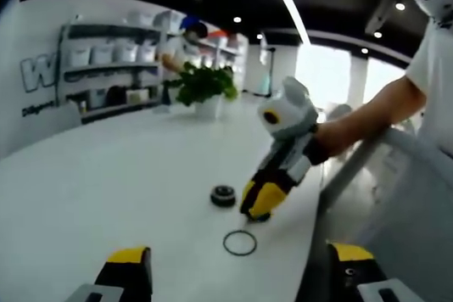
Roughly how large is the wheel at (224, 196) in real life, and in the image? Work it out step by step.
Real size: about 4.0 cm
Opposite edges: (210, 196), (235, 196)
Apparent size = 235 - 210 = 25 px
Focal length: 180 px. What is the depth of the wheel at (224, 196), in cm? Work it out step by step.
Distance from the camera = focal length * real size / apparent size = 180 * 4.0 / 25 = 28.8 cm
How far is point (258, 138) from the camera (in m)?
0.653
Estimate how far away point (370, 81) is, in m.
3.494
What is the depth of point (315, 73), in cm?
423.3
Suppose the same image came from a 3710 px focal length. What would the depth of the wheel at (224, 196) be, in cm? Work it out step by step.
Distance from the camera = focal length * real size / apparent size = 3710 * 4.0 / 25 = 593.6 cm
